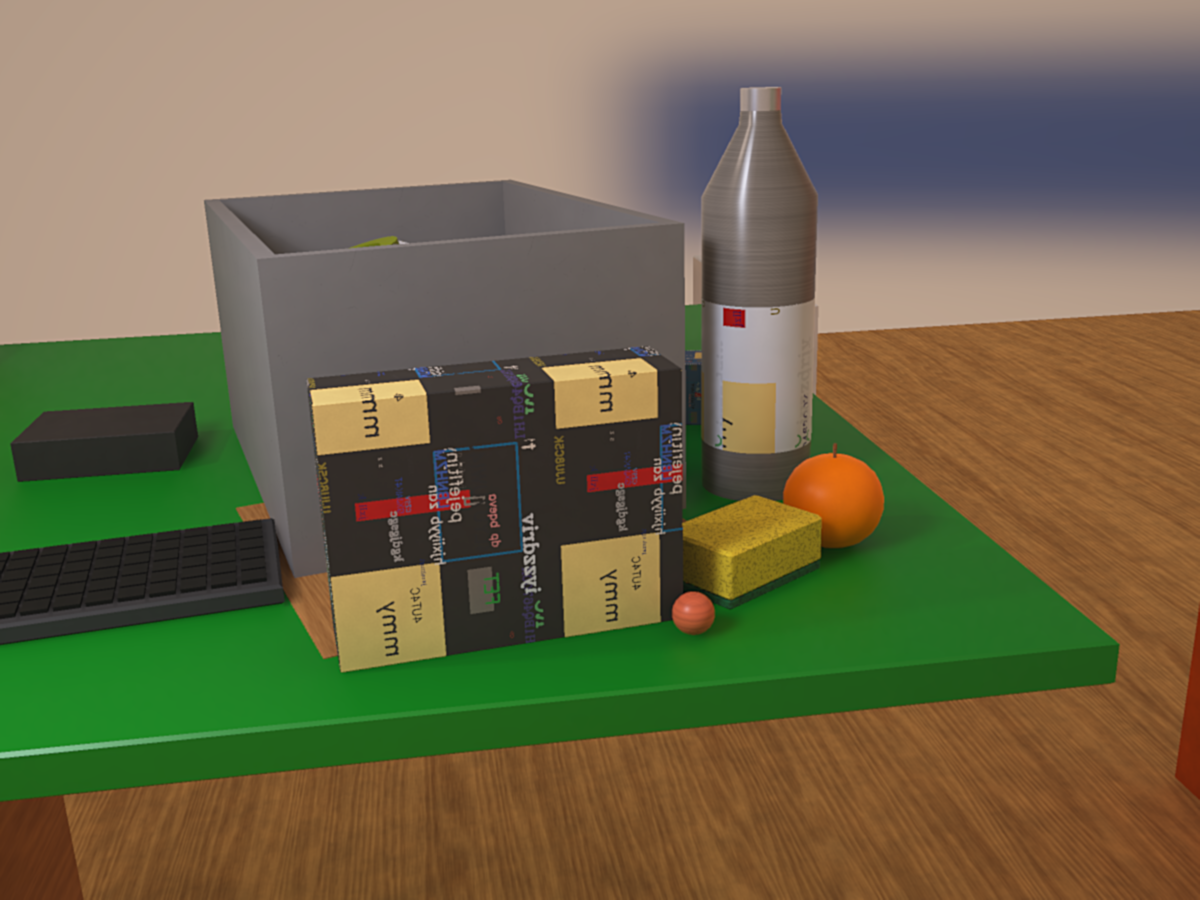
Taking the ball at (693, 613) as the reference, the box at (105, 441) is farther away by 32.1 centimetres.
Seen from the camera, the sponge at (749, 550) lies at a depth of 75.3 centimetres.
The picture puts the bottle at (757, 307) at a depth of 88.7 centimetres.
